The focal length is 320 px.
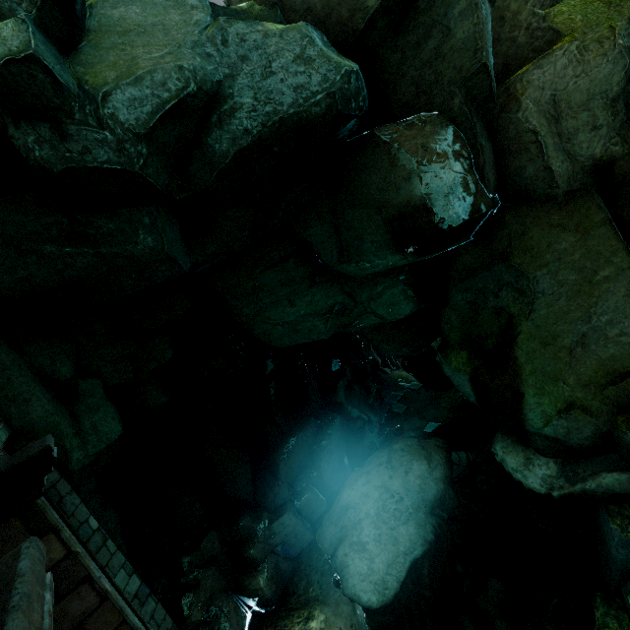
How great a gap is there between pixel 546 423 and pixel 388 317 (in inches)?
198

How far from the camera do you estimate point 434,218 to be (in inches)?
267

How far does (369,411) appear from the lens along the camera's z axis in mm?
23484

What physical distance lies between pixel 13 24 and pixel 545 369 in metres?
11.1

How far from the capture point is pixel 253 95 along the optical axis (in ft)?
18.7

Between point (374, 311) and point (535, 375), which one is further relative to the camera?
point (374, 311)

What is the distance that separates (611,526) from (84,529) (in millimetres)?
10839

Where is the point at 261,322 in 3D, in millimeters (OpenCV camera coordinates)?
(-1903, 262, 11172)

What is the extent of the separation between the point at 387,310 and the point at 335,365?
14668mm

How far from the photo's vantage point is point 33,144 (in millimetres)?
4617

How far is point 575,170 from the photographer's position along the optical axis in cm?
733

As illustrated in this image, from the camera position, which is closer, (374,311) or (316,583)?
(374,311)

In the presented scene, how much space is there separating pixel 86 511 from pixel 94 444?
4.45ft

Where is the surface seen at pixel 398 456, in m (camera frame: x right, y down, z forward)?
(3.26, 5.54, 12.36)

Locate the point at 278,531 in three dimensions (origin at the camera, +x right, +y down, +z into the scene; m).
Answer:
(-1.98, 11.58, 16.88)

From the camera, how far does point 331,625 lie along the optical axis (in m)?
13.2

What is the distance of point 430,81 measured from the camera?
677cm

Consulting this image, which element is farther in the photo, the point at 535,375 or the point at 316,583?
the point at 316,583

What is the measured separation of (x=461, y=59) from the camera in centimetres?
650

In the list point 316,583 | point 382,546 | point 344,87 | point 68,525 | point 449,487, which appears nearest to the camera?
point 68,525

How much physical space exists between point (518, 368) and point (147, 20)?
33.8ft

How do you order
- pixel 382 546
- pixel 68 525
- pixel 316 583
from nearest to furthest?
pixel 68 525, pixel 382 546, pixel 316 583

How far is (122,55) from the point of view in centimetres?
502
